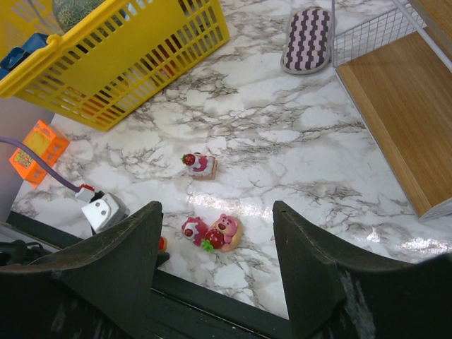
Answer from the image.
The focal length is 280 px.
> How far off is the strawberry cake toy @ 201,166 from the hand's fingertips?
That's about 35.1 centimeters.
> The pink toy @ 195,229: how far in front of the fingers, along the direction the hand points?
13.6 centimeters or so.
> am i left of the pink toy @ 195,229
No.
